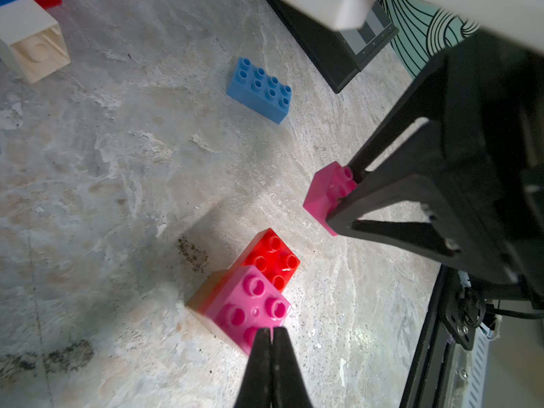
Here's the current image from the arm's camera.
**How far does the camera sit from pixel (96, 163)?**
163 millimetres

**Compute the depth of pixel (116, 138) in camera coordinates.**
173 millimetres

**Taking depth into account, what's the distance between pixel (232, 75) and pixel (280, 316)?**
223 millimetres

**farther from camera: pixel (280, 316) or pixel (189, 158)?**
Pixel (189, 158)

